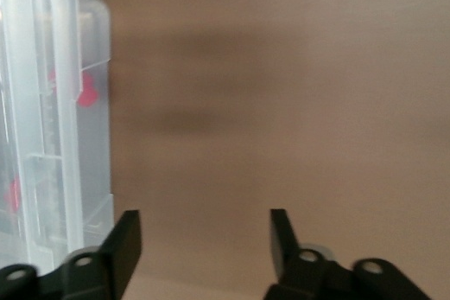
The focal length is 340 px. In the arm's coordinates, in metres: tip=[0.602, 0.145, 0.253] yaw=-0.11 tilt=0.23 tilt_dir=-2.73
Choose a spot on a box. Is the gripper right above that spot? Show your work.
Box: pixel (35, 162)
Going straight down, the gripper lands at: (256, 103)
Offset right in the image ≈ -0.184 m
Offset up in the image ≈ -0.024 m
Image right, in the arm's axes = (cos(yaw), sin(yaw)) = (cos(-0.11), sin(-0.11)) = (0.994, -0.110)
Image up, in the arm's axes = (-sin(yaw), cos(yaw)) = (0.110, 0.994)
Move = offset right · image right + offset up · image up = -0.184 · (0.994, -0.110) + (-0.024) · (0.110, 0.994) = (-0.186, -0.004) m
Target = tip + move = (0.602, 0.145) + (-0.186, -0.004) = (0.416, 0.141) m
Length of the move = √((-0.186)² + (-0.004)²) = 0.186 m
Lined up (within 0.02 m)? 0.186 ≥ 0.02, so no
